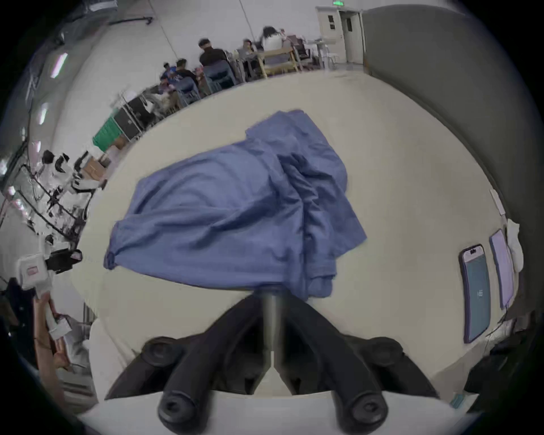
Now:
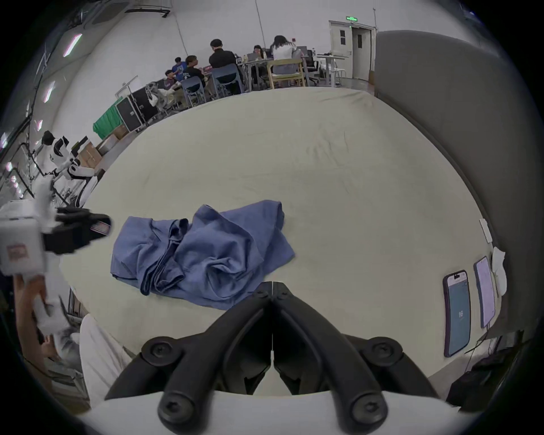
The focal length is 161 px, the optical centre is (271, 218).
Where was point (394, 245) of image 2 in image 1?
[402, 220]
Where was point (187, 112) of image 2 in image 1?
[183, 112]
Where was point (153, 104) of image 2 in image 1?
[149, 110]
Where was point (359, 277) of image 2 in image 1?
[366, 256]
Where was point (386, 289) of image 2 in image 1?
[397, 268]
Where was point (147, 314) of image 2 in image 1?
[155, 311]
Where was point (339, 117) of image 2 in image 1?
[334, 98]
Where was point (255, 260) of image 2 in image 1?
moved
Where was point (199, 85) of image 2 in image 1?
[192, 85]
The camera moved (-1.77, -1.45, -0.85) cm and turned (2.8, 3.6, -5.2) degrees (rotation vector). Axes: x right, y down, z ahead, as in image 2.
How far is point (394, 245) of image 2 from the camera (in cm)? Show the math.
In image 1: (402, 220)
Lens distortion: too large to triangulate
Estimated depth ≈ 22.9 cm
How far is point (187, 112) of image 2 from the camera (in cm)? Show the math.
In image 1: (183, 112)
Lens distortion: too large to triangulate
Estimated depth ≈ 98.1 cm
